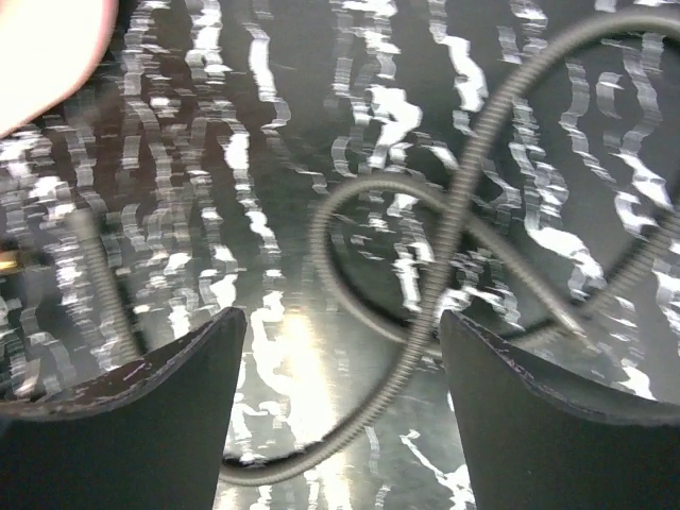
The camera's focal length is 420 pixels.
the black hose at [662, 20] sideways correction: Right by 19.7 cm
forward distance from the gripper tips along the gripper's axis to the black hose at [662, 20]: 19.2 cm
